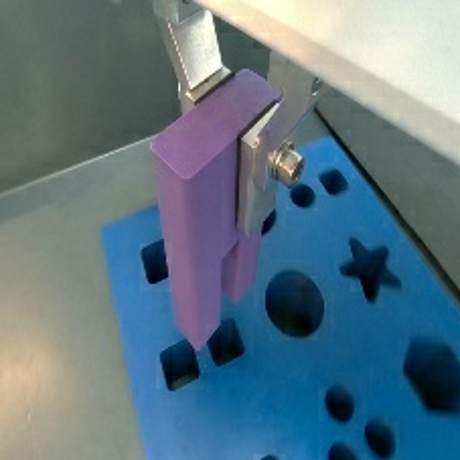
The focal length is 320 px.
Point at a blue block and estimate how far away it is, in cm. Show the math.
Pixel: (347, 377)
Edges: (128, 376), (458, 312)
Size in the image = √((458 − 128)² + (376 − 312)²) = 336 px
Actual size ≈ 23.4 cm
Depth = focal length × actual size ÷ size in the image = 320 × 23.4 ÷ 336 = 22.3 cm
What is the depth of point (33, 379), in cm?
25.7
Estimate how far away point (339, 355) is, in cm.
21.2
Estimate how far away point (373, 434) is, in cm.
19.9
